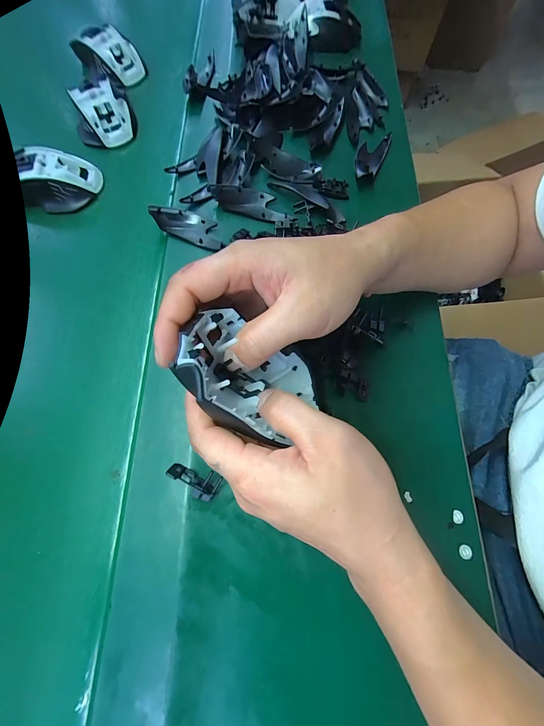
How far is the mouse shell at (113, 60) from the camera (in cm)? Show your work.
Edge pixels: (83, 29), (138, 84)
Real size ≈ 10.6 cm
Size in the image = √((138 - 83)² + (84 - 29)²) = 78 px
Focal length ≈ 300 px
Depth = focal length × real size / size in the image = 300 × 10.6 / 78 = 40.8 cm
